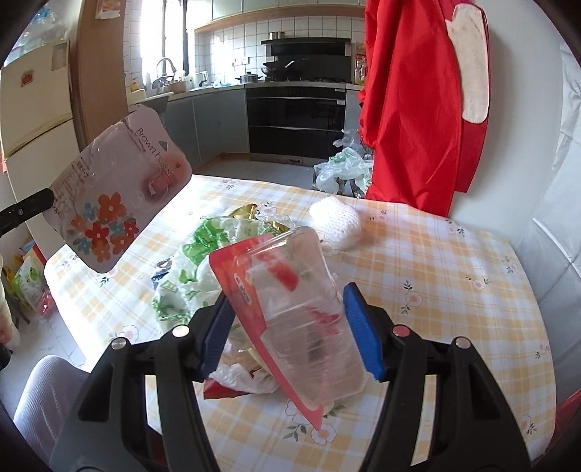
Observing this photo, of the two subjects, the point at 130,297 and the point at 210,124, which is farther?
the point at 210,124

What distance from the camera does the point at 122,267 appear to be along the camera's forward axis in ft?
1.161

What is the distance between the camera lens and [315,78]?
5.854ft

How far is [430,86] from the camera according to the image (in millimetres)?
319

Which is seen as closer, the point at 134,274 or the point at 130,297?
the point at 130,297

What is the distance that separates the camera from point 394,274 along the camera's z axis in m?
0.350

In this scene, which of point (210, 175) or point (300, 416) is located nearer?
point (300, 416)

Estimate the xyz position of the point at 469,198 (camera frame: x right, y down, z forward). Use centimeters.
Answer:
(45.3, -8.7, 43.0)

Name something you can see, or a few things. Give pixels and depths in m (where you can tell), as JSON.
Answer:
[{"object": "flowered hook card", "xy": [116, 192], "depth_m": 0.168}, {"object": "clear blister pack", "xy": [298, 309]}]

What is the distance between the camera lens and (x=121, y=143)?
160 millimetres

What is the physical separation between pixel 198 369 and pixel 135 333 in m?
0.298

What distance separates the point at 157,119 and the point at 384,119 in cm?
43.0

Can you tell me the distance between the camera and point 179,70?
1.917 meters

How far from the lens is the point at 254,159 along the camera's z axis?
2.129 metres

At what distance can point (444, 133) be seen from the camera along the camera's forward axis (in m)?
0.356

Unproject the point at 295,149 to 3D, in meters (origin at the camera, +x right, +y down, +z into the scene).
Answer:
(0.036, -0.772, 1.979)

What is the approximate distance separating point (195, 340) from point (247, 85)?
2.163 metres

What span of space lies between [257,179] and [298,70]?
1.228 metres
